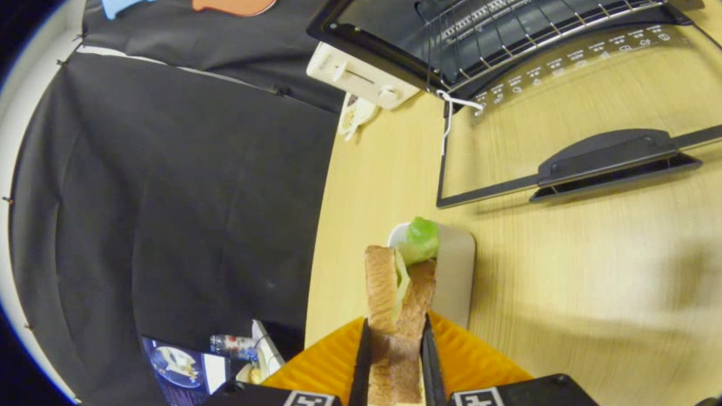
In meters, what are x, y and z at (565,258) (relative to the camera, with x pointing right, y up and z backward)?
(0.138, -0.044, -0.150)

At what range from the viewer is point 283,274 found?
0.863 meters

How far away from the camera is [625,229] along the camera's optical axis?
114 millimetres

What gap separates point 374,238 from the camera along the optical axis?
37.1 centimetres

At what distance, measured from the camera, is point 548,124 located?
187 mm

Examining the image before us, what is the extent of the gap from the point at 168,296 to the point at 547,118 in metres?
1.015

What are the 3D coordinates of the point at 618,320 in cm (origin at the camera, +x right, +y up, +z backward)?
(15.3, -8.4, -9.9)

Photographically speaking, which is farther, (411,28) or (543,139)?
(411,28)

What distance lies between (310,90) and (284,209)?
0.448 m

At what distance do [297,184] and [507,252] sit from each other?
0.797 m

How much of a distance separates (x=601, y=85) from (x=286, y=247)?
897 mm

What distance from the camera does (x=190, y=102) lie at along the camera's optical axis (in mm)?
755

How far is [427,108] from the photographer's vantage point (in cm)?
35.9

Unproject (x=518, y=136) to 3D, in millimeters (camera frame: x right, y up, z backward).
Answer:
(137, 69, -214)

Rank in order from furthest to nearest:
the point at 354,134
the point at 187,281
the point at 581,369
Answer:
1. the point at 187,281
2. the point at 354,134
3. the point at 581,369

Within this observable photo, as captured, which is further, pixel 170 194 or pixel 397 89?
pixel 170 194

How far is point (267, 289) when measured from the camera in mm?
835

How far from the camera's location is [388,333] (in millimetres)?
120

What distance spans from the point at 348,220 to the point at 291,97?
2.120ft

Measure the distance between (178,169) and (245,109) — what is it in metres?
0.316

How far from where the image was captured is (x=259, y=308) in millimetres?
813

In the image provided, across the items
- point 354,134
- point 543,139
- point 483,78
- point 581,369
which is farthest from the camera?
point 354,134
